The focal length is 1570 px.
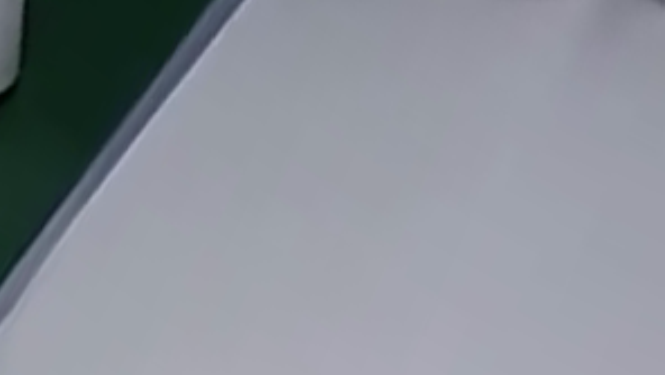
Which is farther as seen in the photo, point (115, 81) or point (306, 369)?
point (115, 81)

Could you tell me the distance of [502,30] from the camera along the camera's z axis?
1.970 feet

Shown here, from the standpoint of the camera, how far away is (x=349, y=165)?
1.902ft

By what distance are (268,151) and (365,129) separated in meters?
0.037

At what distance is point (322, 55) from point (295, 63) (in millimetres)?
11

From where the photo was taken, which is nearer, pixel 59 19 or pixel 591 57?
pixel 591 57

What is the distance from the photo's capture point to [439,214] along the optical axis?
56.3cm

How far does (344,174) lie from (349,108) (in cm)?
2.8

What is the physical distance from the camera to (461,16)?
1.995ft

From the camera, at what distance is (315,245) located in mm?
563

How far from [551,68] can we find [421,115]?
0.052 m

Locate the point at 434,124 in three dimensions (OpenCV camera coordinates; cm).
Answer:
(3.8, -2.3, 58.0)

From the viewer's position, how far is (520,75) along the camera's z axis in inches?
23.03

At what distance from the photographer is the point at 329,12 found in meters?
0.620

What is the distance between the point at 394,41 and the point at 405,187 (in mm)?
64

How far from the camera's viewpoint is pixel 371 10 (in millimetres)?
615

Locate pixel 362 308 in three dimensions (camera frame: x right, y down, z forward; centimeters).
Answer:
(1.0, 4.2, 54.6)

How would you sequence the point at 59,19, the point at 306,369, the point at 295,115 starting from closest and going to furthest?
the point at 306,369 → the point at 295,115 → the point at 59,19

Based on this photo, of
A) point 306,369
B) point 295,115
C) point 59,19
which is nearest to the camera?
point 306,369

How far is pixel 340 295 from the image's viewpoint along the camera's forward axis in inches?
21.66

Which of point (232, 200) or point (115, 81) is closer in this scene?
point (232, 200)

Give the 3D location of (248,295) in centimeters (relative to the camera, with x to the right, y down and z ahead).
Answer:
(-2.9, 3.8, 55.1)

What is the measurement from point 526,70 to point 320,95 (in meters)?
0.079
